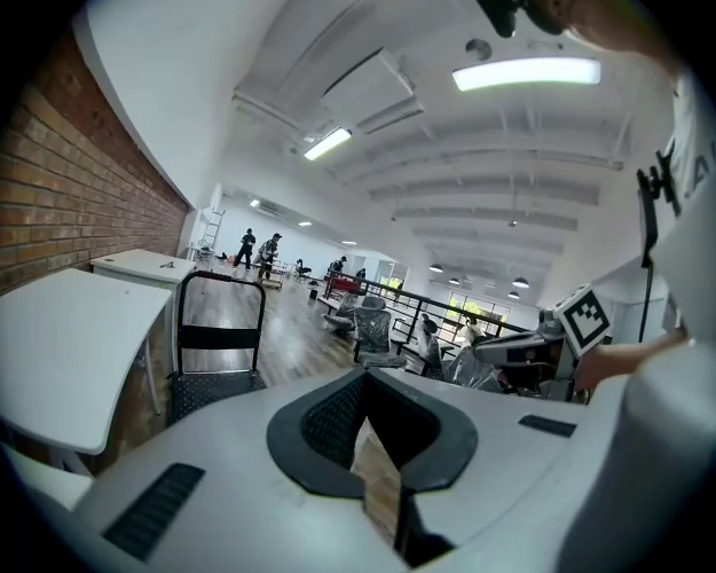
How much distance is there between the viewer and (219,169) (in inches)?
98.23

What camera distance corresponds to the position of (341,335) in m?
2.924

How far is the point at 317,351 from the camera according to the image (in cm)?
209.5

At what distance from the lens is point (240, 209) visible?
15.801ft

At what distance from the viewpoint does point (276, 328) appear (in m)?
2.346

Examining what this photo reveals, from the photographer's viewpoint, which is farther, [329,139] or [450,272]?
[450,272]

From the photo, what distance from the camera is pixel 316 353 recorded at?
2.021 meters

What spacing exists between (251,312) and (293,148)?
9.644 feet

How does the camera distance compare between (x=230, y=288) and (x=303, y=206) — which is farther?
(x=303, y=206)

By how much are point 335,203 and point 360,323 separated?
3.607 meters

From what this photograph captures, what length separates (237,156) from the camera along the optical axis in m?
2.628

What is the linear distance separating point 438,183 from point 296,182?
334.7 centimetres

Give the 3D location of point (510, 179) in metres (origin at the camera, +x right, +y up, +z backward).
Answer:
(2.892, 2.052, -2.309)

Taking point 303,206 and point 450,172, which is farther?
point 303,206

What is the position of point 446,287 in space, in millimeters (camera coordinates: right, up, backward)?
(3077, -21, -5635)

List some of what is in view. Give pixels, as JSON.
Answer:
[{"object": "cart", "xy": [213, 352]}]

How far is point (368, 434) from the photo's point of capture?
3.364 feet

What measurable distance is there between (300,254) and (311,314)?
2.885 metres
